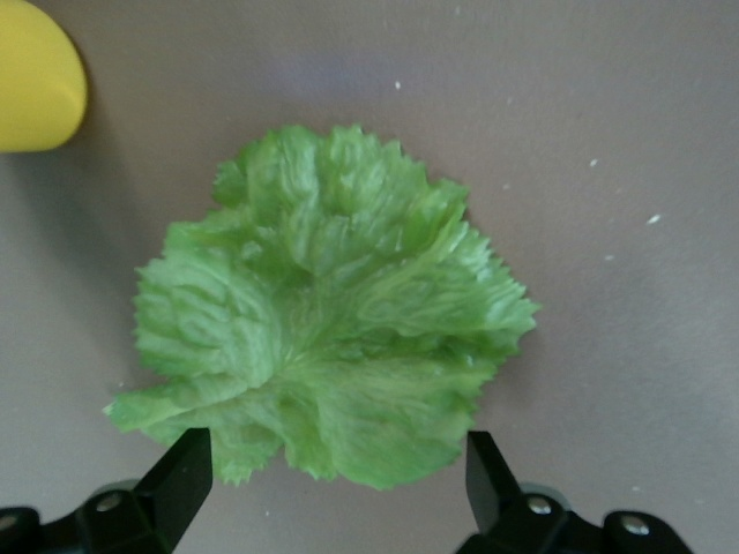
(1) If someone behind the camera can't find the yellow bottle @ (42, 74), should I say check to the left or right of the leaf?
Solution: left
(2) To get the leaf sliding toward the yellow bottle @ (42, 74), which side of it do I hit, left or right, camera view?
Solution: right
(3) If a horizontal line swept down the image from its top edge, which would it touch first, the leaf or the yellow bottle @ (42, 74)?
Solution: the yellow bottle
